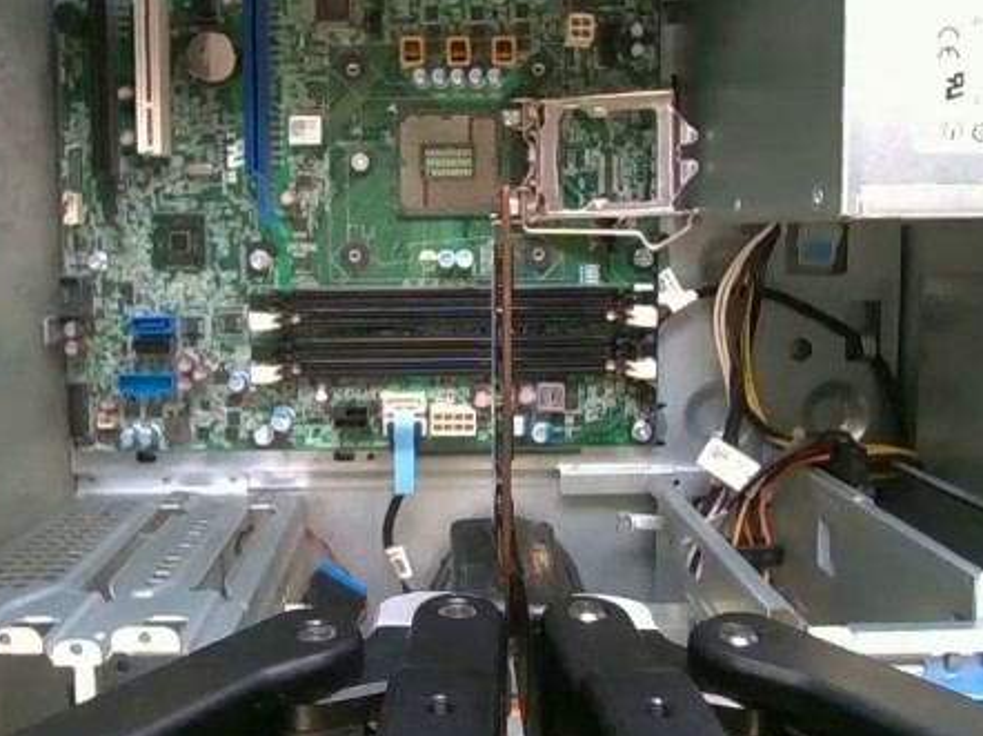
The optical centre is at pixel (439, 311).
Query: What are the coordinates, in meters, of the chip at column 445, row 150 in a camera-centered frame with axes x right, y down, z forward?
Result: (0.002, -0.065, 0.356)
